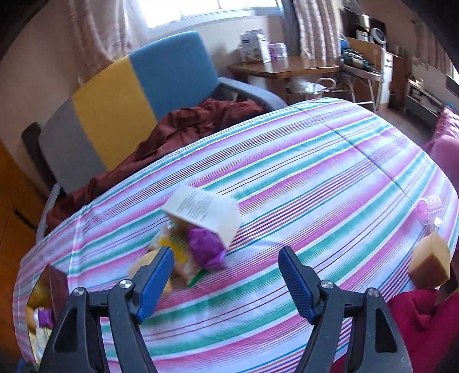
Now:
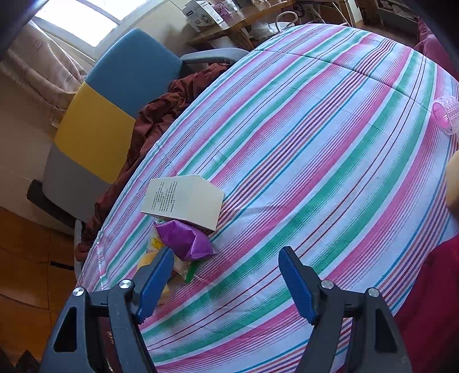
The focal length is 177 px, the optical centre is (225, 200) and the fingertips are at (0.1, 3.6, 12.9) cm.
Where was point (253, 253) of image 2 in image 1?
[258, 276]
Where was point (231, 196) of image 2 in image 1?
[248, 225]
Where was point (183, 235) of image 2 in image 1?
[211, 244]
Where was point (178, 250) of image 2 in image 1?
[200, 256]
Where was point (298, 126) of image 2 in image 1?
[315, 189]
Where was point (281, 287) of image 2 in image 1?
[277, 306]
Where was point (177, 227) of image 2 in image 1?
[207, 236]
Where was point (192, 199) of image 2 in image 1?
[223, 217]
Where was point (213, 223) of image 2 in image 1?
[228, 242]
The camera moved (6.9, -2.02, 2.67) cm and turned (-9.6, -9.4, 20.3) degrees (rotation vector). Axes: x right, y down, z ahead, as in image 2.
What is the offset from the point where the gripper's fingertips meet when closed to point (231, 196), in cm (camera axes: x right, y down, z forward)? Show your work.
In image 1: (248, 225)
Lens distortion: small
Corrected for the turn = (248, 225) rotated by (9.6, 9.4, -20.3) degrees = (280, 181)
Shift in x = 280 - 231 = 49 px
Pixels from centre = 280 - 225 = 55 px
Depth = (focal length * move right - pixels from centre * move ahead) / shift = (177 * 6.9 - 55 * 2.67) / 49 = (1221.3 - 146.85) / 49 = 1074.45 / 49 = 21.9 cm
Right of the camera = (x - centre x) * depth / focal length = (231 - 225) * 21.9 / 177 = 0.7 cm
Down from the camera = (y - centre y) * depth / focal length = (196 - 200) * 21.9 / 177 = -0.5 cm
Offset = (right, down, depth) - fingertips = (0.7, -0.5, 21.9) - (0.1, 3.6, 12.9) = (0.6, -4.1, 9.0) cm
Between the fingers? no
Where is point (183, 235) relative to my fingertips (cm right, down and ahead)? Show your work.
In image 1: (211, 244)
Lens distortion: small
Corrected for the turn = (211, 244) rotated by (9.6, 9.4, -20.3) degrees = (250, 211)
Shift in x = 250 - 183 = 67 px
Pixels from centre = 250 - 225 = 25 px
Depth = (focal length * move right - pixels from centre * move ahead) / shift = (177 * 6.9 - 25 * 2.67) / 67 = (1221.3 - 66.75) / 67 = 1154.55 / 67 = 17.2 cm
Right of the camera ≈ -4.3 cm
Down from the camera ≈ 3.6 cm
Offset = (right, down, depth) - fingertips = (-4.3, 3.6, 17.2) - (0.1, 3.6, 12.9) = (-4.4, 0.0, 4.3) cm
Between the fingers? no
